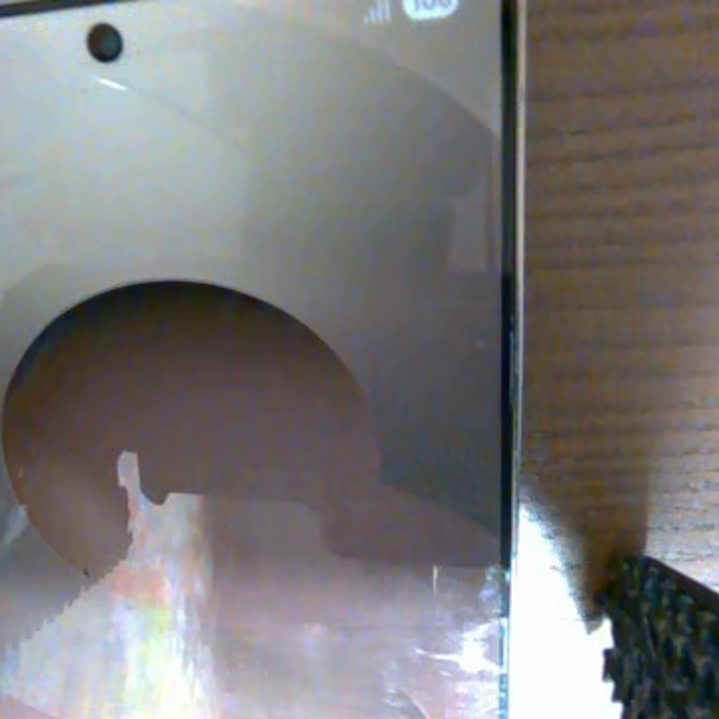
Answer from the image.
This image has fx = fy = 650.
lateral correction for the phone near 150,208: left
